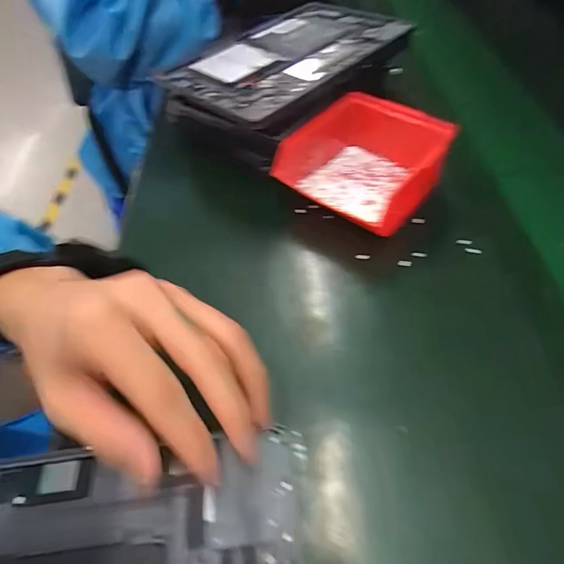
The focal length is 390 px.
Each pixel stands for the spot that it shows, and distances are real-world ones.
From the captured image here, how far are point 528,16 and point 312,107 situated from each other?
92.7 centimetres

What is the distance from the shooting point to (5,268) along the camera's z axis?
0.826 ft

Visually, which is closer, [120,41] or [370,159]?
[370,159]

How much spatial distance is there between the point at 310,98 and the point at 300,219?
0.383ft

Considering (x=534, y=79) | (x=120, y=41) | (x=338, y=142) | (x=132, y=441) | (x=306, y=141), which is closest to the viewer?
(x=132, y=441)

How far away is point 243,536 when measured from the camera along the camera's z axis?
0.188 meters

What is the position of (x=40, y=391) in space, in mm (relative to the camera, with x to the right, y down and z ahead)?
(-114, 52, 192)

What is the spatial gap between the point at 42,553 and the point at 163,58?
525mm

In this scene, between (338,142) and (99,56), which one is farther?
(99,56)

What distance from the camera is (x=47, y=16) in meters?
0.545

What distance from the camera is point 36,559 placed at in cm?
19.3

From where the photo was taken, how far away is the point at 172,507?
20.0 centimetres

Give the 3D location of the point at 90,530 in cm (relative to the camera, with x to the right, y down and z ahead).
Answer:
(-9.3, 12.1, 19.8)

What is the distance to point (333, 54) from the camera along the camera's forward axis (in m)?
0.416

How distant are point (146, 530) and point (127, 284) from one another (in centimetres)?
11.9

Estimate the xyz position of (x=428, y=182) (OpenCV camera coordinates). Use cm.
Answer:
(13.6, -9.3, 35.3)

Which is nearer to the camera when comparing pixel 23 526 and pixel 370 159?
pixel 23 526

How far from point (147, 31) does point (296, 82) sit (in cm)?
26.4

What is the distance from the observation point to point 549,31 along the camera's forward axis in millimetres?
972

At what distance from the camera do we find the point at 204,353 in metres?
0.194

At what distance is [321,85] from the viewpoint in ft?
1.209

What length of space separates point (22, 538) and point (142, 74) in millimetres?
549

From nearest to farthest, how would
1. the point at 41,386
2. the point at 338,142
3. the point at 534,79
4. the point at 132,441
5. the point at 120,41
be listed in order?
1. the point at 132,441
2. the point at 41,386
3. the point at 338,142
4. the point at 120,41
5. the point at 534,79
